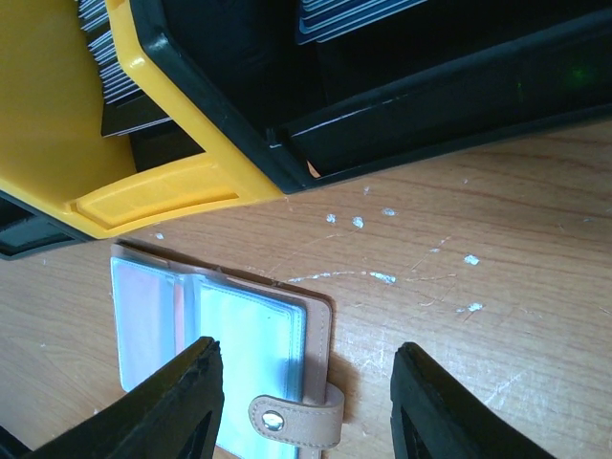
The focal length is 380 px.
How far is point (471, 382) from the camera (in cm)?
14.2
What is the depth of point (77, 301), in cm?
28.1
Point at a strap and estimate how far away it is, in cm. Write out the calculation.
Location: (304, 426)
Edge pixels: (256, 429), (342, 413)
Apparent span = √((342 − 256)² + (429 − 413)²) = 87 px
Physical span ≈ 3.9 cm
Depth = focal length × physical span ÷ apparent span = 380 × 3.9 ÷ 87 = 17.0 cm
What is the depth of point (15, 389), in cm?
37.6
